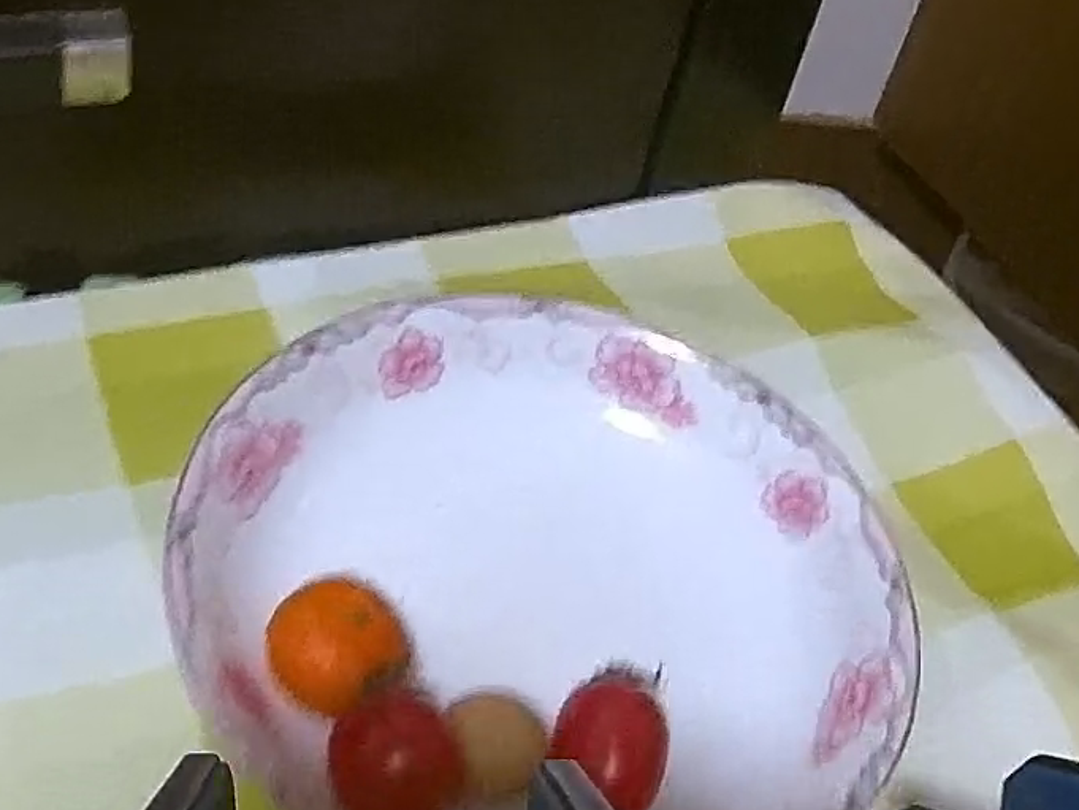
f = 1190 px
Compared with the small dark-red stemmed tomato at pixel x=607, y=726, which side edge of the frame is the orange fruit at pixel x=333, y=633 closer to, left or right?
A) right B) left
B) left
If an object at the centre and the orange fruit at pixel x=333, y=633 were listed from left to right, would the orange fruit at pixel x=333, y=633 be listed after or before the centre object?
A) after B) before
B) before
